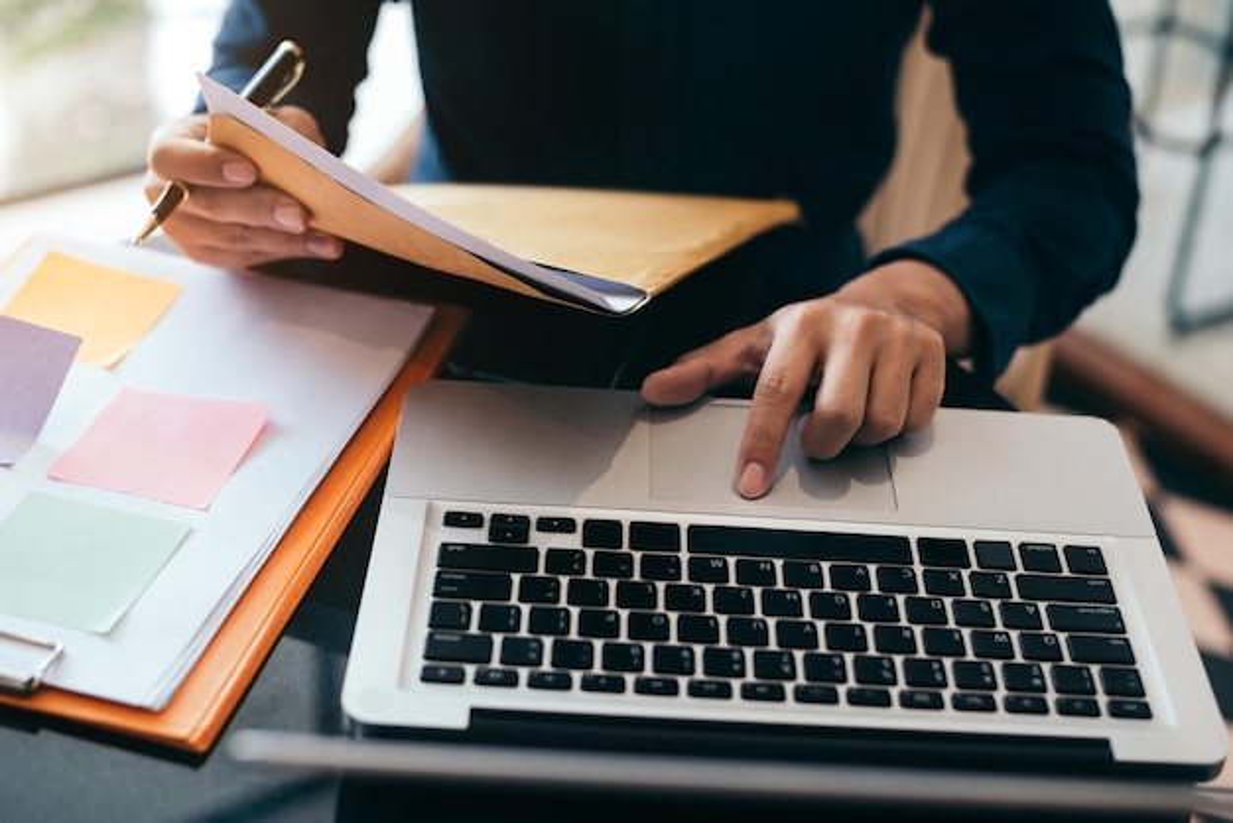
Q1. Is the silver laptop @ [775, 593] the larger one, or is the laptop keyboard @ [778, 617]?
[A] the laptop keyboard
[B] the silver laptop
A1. [B]

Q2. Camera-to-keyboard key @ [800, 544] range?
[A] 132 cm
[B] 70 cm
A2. [B]

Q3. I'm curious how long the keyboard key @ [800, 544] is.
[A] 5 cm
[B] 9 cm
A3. [B]

